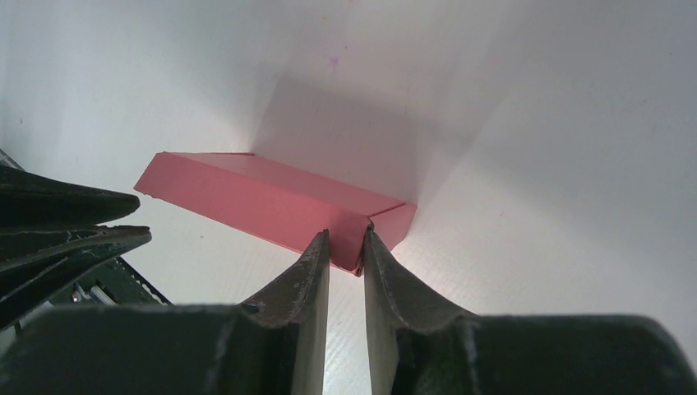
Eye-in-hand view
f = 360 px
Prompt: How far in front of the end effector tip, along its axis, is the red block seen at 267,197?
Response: About 2.1 centimetres.

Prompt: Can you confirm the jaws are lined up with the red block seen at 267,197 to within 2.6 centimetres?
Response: No.

